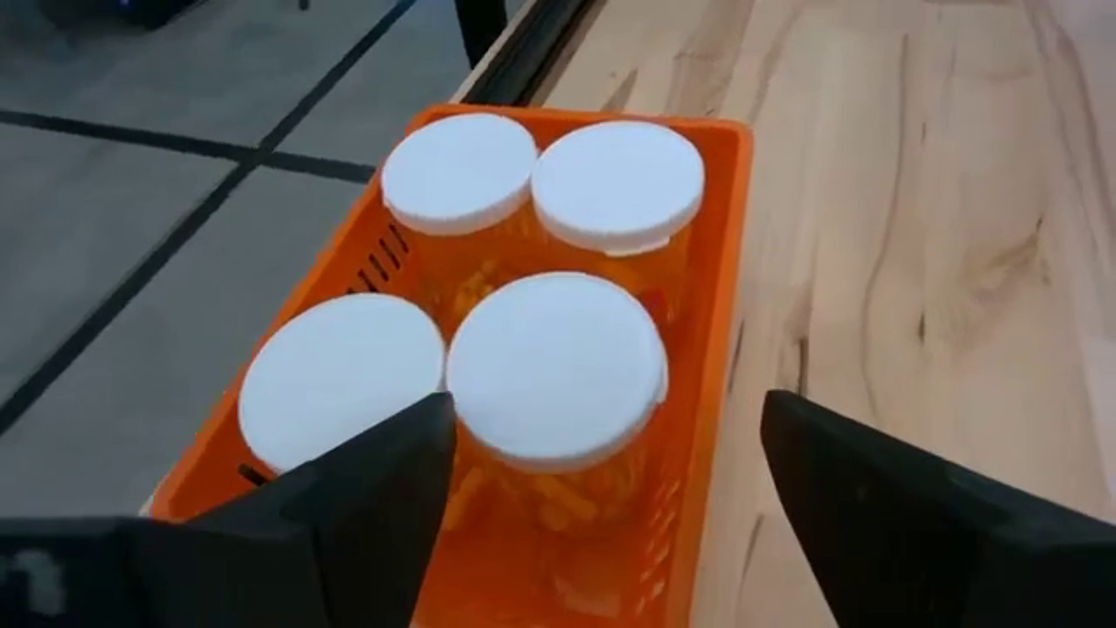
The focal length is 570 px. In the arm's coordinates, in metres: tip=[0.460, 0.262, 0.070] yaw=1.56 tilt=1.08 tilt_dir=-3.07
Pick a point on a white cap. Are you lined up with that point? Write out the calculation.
White cap: at (351, 363)
Where the gripper would land if lowered straight down: (614, 419)
Error right in the picture ~ -0.054 m
Error up in the picture ~ 0.013 m
Picture right, in the arm's axes = (cos(yaw), sin(yaw)) = (cos(1.56), sin(1.56)) = (0.011, 1.000)
Picture up, in the arm's axes = (-sin(yaw), cos(yaw)) = (-1.000, 0.011)
Move = error right * picture right + error up * picture up = -0.054 * (0.011, 1.000) + 0.013 * (-1.000, 0.011) = (-0.014, -0.054) m
Target = tip + move = (0.460, 0.262) + (-0.014, -0.054) = (0.446, 0.208) m
Distance to move = sqrt((-0.014)**2 + (-0.054)**2) = 0.056 m
Lined up (within 0.02 m)? 0.056 >= 0.02, so no
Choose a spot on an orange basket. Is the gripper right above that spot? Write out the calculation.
Orange basket: at (513, 576)
Where the gripper would land if lowered straight down: (614, 419)
Error right in the picture ~ -0.033 m
Error up in the picture ~ -0.008 m
Picture right, in the arm's axes = (cos(yaw), sin(yaw)) = (cos(1.56), sin(1.56)) = (0.011, 1.000)
Picture up, in the arm's axes = (-sin(yaw), cos(yaw)) = (-1.000, 0.011)
Move = error right * picture right + error up * picture up = -0.033 * (0.011, 1.000) + (-0.008) * (-1.000, 0.011) = (0.008, -0.033) m
Target = tip + move = (0.460, 0.262) + (0.008, -0.033) = (0.468, 0.229) m
Distance to move = sqrt(0.008**2 + (-0.033)**2) = 0.034 m
Lined up (within 0.02 m)? 0.034 >= 0.02, so no
